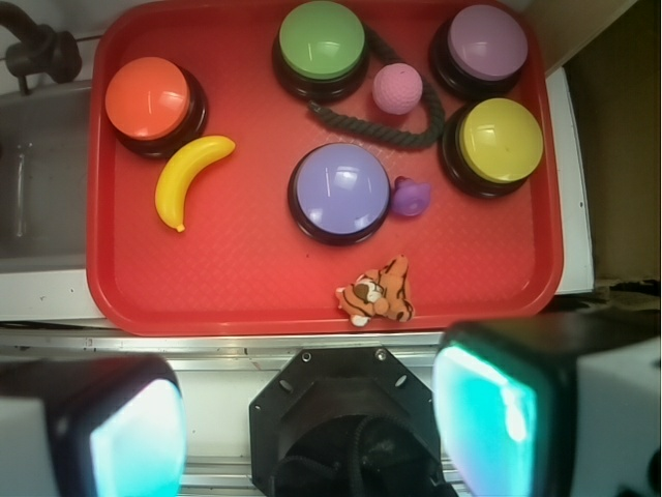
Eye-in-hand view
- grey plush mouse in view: false
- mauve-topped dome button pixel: x=486, y=45
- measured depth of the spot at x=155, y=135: 10.8 in
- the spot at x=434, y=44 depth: 11.6 in
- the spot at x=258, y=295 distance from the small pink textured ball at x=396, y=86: 8.1 in
